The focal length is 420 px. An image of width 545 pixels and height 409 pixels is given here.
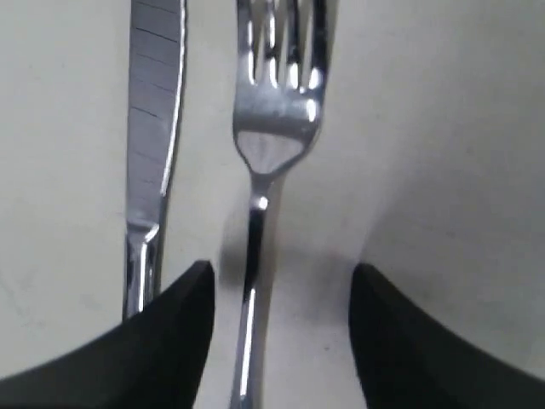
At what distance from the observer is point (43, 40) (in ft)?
0.447

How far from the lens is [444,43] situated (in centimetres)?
10.7

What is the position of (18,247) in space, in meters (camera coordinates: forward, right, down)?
(0.155, -0.093, 0.022)

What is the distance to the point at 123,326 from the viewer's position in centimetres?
8.0

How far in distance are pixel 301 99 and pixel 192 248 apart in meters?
0.060

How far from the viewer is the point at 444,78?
0.357 ft

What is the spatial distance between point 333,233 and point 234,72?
5.5cm

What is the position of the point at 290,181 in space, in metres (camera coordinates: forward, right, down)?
(0.124, 0.006, -0.002)

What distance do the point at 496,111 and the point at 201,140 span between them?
0.081 meters

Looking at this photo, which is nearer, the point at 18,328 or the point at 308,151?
the point at 308,151

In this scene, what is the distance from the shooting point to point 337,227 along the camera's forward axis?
4.85 inches

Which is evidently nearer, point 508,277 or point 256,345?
point 508,277

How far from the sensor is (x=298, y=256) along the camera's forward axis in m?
0.128

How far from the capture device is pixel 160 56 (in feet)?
0.416

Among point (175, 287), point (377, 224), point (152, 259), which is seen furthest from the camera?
point (152, 259)

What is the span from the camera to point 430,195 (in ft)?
0.377

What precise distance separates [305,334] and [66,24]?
0.123 m

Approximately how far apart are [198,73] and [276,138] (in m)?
0.030

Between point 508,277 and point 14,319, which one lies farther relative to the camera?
point 14,319

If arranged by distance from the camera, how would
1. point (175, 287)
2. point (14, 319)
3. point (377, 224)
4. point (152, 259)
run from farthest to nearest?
point (14, 319)
point (152, 259)
point (377, 224)
point (175, 287)

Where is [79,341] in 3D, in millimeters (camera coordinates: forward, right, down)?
(156, -71, 56)

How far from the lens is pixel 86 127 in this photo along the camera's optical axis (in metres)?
0.138
